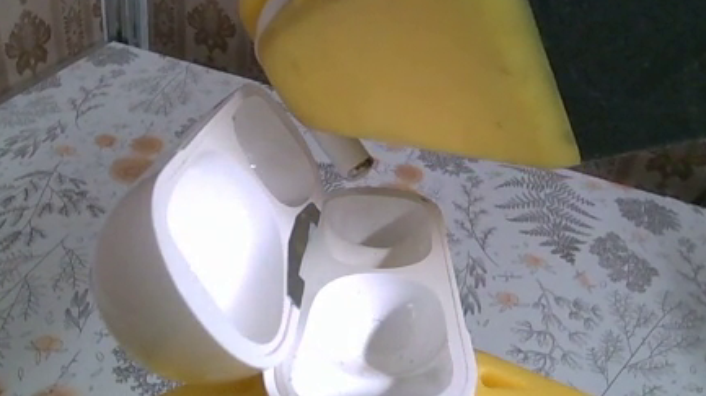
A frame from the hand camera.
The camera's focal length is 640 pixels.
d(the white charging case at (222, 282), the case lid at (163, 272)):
0.01 m
